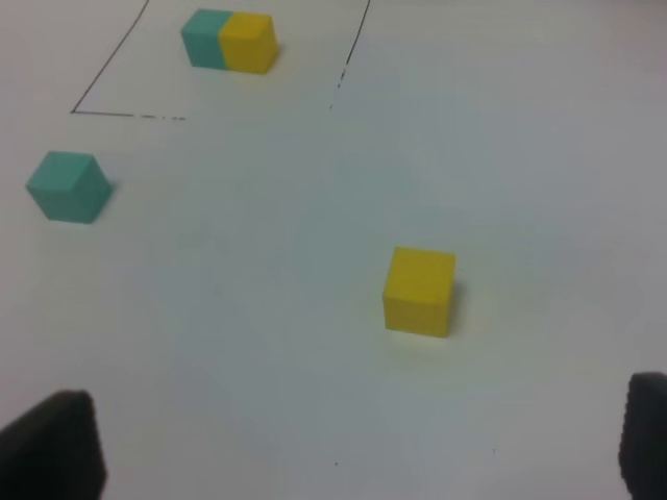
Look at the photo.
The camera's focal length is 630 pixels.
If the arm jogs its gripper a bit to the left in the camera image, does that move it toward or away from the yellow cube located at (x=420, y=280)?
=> Away from
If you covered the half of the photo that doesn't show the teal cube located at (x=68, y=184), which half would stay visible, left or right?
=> Left
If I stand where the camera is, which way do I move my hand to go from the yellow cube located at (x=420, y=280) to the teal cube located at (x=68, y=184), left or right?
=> Left
